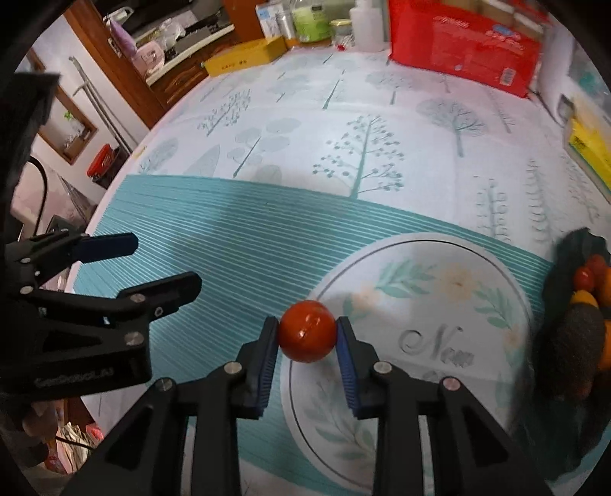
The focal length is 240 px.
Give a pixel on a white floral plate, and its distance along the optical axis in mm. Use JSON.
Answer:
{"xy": [438, 275], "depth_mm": 147}

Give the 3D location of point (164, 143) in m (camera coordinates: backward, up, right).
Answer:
(-0.307, 0.204, -0.243)

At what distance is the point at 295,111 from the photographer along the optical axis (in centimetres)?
24.9

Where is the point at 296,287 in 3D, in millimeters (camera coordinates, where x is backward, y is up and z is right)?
(-166, -18, -7)

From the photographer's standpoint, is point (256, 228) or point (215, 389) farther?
point (256, 228)

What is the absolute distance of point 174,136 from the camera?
0.306 m

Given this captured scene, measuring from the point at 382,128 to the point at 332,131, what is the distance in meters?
0.055

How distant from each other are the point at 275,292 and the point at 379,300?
0.074 meters

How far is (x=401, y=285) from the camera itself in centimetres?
15.0

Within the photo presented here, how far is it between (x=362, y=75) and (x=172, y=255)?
0.358 metres

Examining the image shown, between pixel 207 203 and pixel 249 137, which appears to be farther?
pixel 249 137

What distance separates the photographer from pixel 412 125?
204 millimetres

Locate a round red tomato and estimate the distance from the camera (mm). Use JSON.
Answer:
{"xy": [307, 331], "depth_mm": 108}

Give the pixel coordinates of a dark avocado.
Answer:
(576, 339)

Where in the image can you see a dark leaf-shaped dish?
(573, 251)

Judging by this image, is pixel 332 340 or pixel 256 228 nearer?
pixel 332 340

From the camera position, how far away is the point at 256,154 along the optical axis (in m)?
0.230

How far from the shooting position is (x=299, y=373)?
14.4 centimetres

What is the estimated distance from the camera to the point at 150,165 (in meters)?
0.289

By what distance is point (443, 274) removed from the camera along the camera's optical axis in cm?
14.6

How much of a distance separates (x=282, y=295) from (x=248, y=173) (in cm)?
13.4
